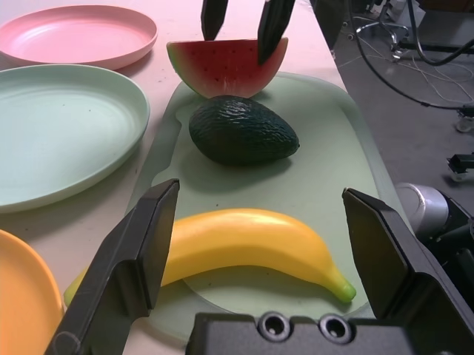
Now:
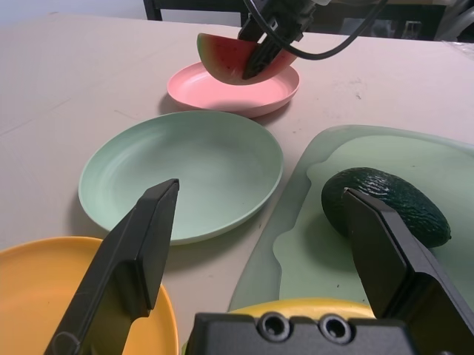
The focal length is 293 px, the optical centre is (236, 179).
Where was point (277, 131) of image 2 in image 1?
[142, 81]
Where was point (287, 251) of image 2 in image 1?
hidden
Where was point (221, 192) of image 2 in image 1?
[87, 146]
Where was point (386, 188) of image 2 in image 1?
[242, 109]
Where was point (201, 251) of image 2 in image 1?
[74, 207]
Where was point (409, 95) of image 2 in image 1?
hidden
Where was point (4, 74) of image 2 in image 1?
out of view
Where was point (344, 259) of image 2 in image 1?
[219, 182]
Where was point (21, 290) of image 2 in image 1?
out of view
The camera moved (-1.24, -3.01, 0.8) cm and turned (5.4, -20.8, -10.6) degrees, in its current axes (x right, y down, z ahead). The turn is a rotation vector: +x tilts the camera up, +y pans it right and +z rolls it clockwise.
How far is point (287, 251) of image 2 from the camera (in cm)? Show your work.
Match in image 1: hidden, so can't triangulate
Depth ≈ 22.4 cm
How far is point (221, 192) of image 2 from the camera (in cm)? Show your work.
Match in image 1: (87, 146)
Lens distortion: small
Without the rotation = (87, 146) rotated by (-5.4, 20.8, 10.6) degrees = (210, 161)
Parallax in y = 161 - 192 = -31 px
Pixels from centre = 161 - 179 = -18 px
Depth = (focal length * move down - pixels from centre * move ahead) / parallax = (293 * (-3.01) - (-18) * 0.8) / (-31) = (-881.93 - (-14.4)) / (-31) = -867.53 / (-31) = 28.0 cm
